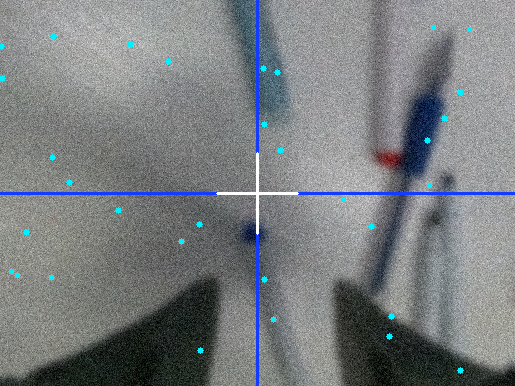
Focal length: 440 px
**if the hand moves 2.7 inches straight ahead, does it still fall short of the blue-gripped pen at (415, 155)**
No.

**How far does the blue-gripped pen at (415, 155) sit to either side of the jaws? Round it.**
Right: 2 inches.

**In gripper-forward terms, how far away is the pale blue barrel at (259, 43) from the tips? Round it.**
2 inches.

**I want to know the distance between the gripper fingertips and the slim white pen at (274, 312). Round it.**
1 inch.

